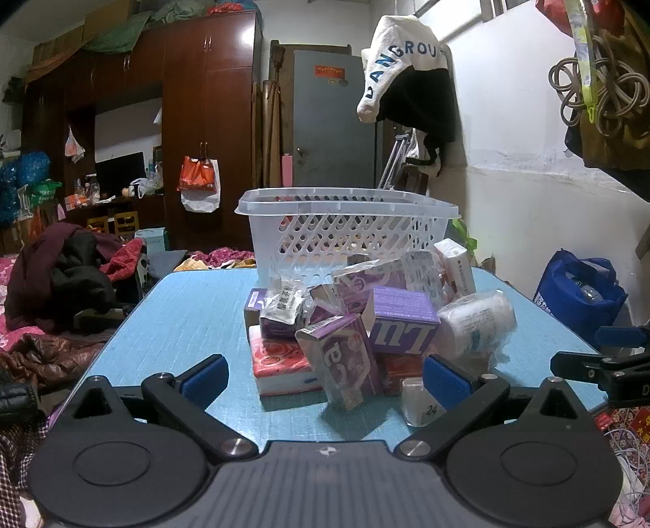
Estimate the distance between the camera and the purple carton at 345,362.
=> about 0.217 m
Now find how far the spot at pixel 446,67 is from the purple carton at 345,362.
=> about 1.585 m
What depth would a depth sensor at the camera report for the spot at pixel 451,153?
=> about 1.311 m
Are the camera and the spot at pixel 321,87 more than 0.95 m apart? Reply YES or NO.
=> YES
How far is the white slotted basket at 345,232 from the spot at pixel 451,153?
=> about 1.278 m
